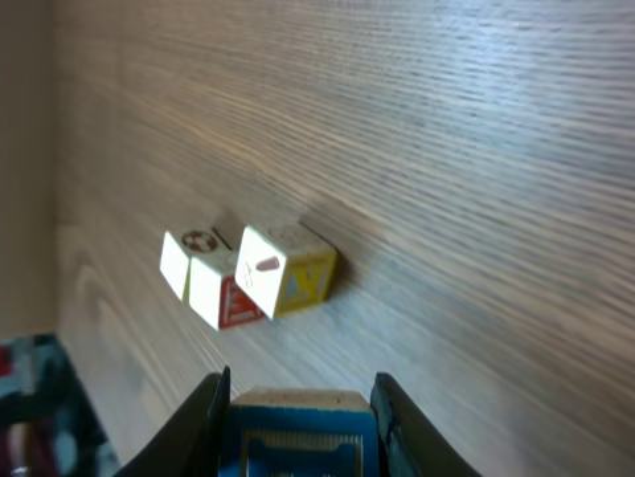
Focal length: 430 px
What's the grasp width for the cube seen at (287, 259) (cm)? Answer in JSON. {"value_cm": 4.2}
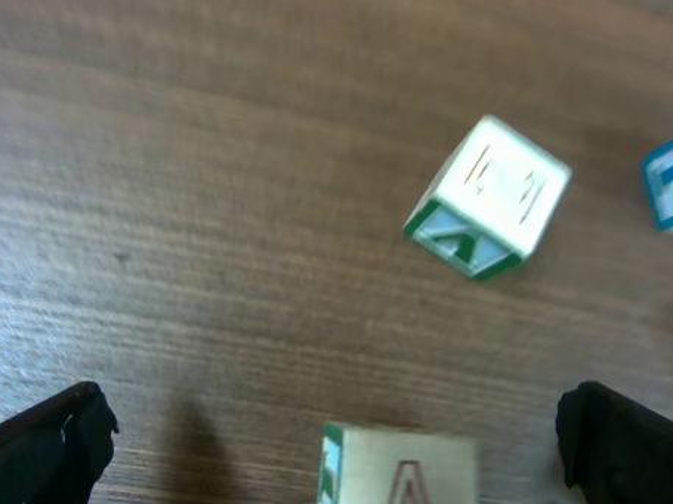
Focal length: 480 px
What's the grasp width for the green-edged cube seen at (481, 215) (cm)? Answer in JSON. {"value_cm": 3.2}
